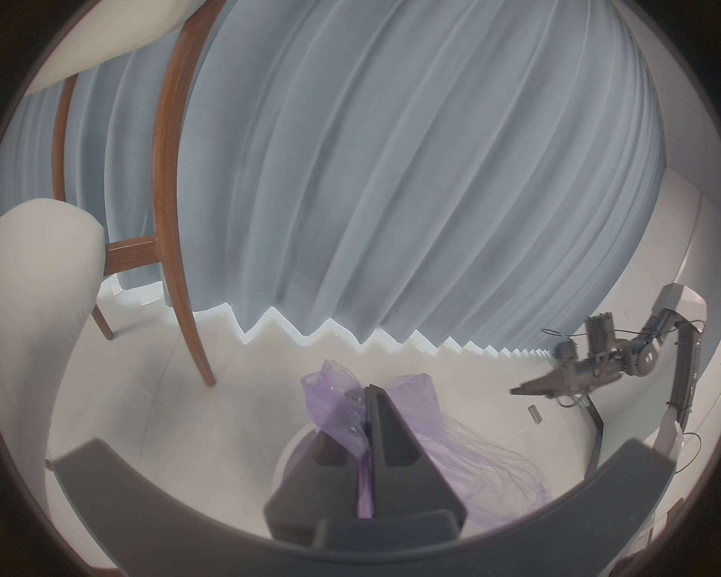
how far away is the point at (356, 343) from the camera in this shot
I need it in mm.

About 683 mm.

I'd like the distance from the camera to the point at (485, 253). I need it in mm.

About 604 mm.

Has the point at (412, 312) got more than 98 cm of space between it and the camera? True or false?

False.

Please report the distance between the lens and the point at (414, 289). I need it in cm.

About 63.2 cm.

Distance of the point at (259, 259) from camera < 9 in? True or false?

False.

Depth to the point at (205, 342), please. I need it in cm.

About 43.7 cm.

